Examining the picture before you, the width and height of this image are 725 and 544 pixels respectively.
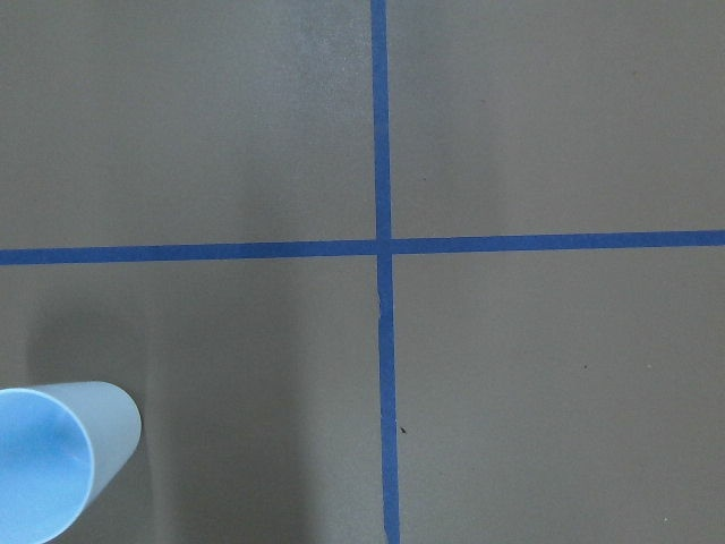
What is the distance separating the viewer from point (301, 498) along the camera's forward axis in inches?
13.10

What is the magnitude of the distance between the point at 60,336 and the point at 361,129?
9.17 inches

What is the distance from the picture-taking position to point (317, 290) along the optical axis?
13.16 inches

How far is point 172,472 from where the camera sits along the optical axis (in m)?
0.332

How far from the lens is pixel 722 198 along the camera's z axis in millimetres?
340

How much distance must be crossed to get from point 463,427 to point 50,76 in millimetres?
349

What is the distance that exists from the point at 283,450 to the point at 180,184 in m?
0.182

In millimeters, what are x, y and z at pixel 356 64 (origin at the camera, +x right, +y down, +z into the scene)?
(-4, -133, 338)

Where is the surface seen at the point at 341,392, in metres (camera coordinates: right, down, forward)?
(-0.014, 0.078, 0.333)

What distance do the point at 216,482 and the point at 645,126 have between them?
1.178ft

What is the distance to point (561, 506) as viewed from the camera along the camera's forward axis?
335mm

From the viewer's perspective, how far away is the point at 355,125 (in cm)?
33.7

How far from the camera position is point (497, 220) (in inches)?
13.29

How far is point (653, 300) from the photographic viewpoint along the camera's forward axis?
13.32 inches

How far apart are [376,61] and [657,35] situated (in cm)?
18.6

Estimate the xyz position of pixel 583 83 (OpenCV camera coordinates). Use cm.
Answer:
(14.4, -12.2, 34.0)

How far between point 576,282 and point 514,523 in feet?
0.522

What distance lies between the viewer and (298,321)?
33.4 cm
